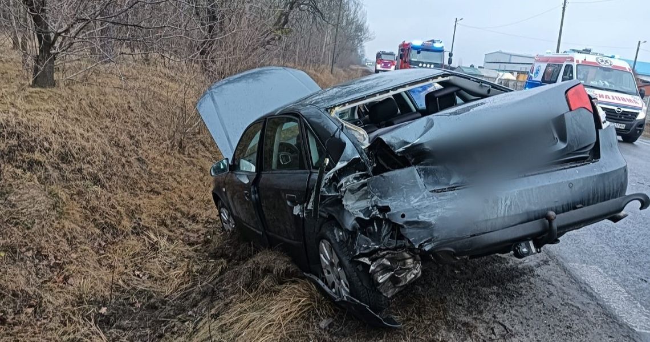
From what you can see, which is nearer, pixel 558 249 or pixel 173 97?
pixel 558 249

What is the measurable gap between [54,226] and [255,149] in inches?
92.4

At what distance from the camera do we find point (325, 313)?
304 cm

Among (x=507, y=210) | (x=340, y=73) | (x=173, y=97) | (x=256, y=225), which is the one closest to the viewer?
(x=507, y=210)

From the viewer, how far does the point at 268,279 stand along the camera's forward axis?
358cm

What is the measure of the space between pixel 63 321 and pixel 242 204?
1778 mm

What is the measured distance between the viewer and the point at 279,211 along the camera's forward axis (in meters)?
3.54

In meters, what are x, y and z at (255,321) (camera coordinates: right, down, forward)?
(-0.49, 1.05, 3.07)

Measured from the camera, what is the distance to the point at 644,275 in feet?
11.9

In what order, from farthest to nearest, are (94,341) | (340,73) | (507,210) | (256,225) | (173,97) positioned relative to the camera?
(340,73) > (173,97) > (256,225) > (94,341) > (507,210)

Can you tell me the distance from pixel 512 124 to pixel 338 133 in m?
1.10

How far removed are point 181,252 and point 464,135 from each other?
11.8 feet

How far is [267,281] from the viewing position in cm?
357

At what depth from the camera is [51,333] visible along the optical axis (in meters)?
3.50

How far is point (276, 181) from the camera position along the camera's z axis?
3.54 meters

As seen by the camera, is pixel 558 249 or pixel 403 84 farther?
pixel 558 249

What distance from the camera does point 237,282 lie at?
3.79 metres

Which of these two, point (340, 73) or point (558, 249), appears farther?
point (340, 73)

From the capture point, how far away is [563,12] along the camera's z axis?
113ft

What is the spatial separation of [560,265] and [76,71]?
8.50m

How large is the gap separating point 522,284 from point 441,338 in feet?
3.49

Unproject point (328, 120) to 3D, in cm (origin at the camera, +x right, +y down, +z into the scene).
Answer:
(3, -36, 311)

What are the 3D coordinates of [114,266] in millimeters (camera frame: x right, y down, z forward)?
(-2169, 989, 4531)
